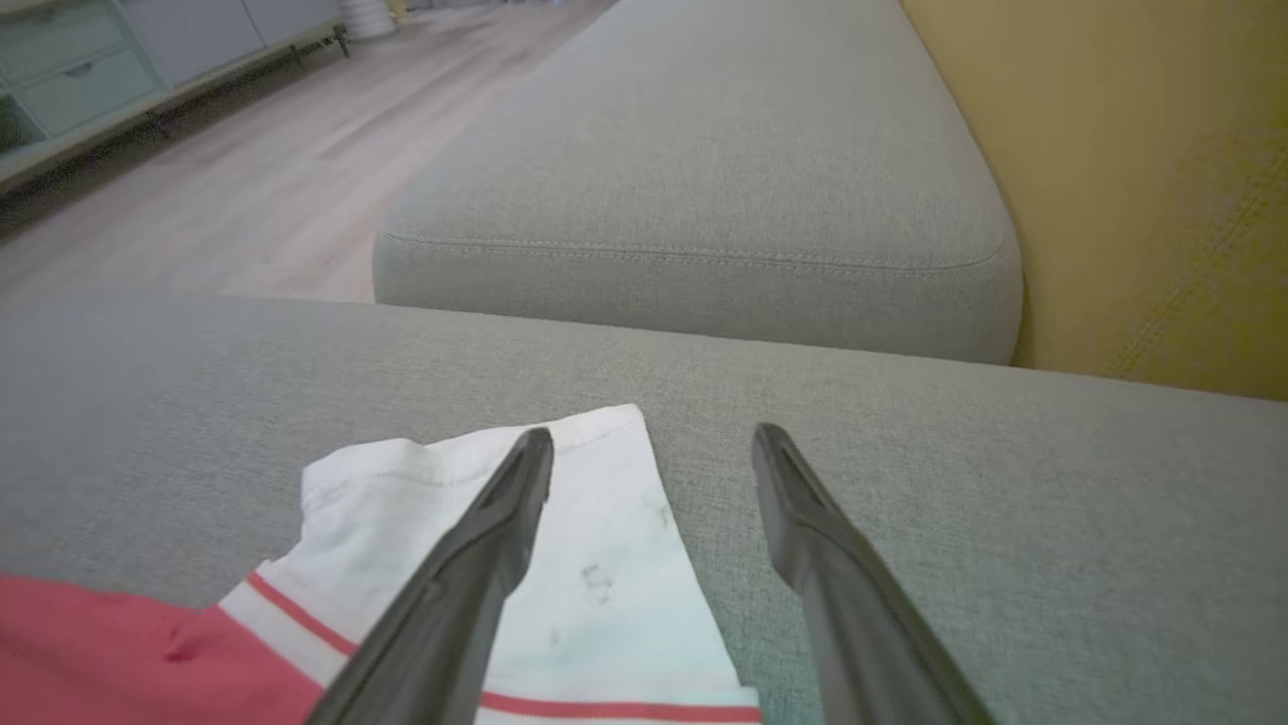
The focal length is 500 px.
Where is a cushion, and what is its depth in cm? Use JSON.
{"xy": [717, 182], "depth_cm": 38.4}
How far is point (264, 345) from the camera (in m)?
0.270
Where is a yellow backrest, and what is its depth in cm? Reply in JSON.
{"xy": [1120, 94], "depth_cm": 29.6}
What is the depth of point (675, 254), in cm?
36.7
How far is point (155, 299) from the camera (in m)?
0.328
